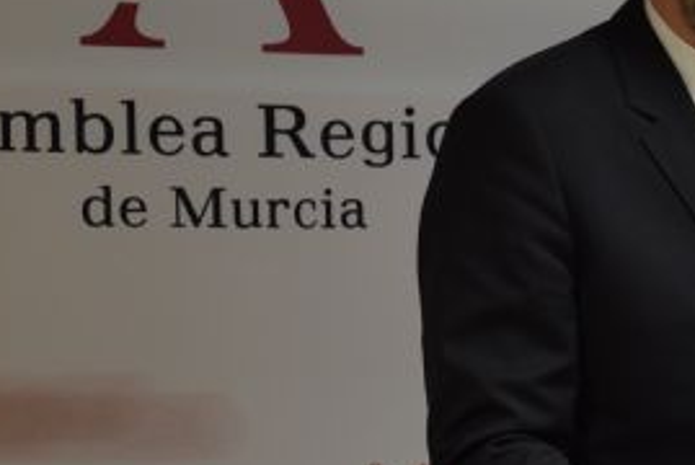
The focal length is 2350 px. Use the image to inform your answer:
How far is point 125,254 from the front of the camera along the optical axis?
4112 millimetres

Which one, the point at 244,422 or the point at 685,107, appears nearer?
the point at 685,107

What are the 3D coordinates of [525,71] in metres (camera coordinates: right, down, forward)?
(0.20, -0.19, 2.69)

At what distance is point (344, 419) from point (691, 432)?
175 cm

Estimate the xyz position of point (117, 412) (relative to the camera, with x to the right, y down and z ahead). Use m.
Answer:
(-0.40, 0.31, 4.06)

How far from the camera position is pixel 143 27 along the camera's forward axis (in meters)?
4.16

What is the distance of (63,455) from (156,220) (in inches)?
17.5

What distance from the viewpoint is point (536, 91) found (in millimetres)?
2649

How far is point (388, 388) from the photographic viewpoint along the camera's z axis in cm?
429

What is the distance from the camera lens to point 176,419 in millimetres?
4111

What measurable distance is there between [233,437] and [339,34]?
0.77 m

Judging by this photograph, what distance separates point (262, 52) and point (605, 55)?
1.57 meters

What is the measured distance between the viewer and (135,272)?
411 cm

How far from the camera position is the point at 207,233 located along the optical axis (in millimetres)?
4176

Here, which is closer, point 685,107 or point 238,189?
point 685,107

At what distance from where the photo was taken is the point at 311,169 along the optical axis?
427 cm

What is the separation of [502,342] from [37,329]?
5.48ft

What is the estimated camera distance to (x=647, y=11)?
282cm

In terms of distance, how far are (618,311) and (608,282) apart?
0.03 m

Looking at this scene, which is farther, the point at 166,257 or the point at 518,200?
the point at 166,257

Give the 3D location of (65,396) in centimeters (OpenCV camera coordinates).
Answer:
(-48, 28, 403)
